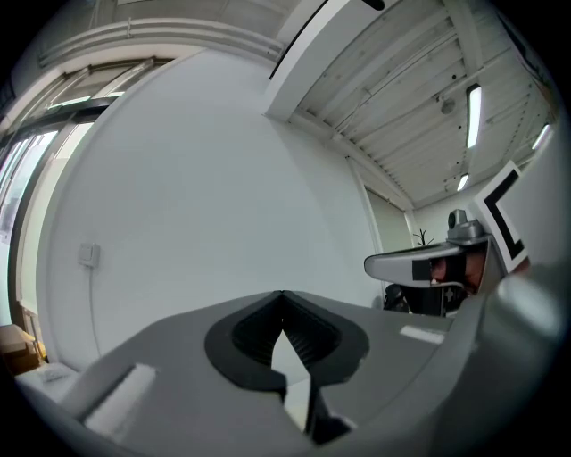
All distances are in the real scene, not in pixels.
The vector from the point at [326, 237] to the point at [377, 284] has a length of 30 inches.
The point at [360, 142] appears at a camera distance of 56 inches.
From the lens, the point at [359, 182] is about 54 inches away.
Of the point at [371, 153] and the point at [377, 284], the more distant from the viewpoint is the point at [371, 153].
From the viewpoint of this photo, the point at [326, 237] is 33 inches away.
The range from the camera to the point at [269, 236] is 25 inches.
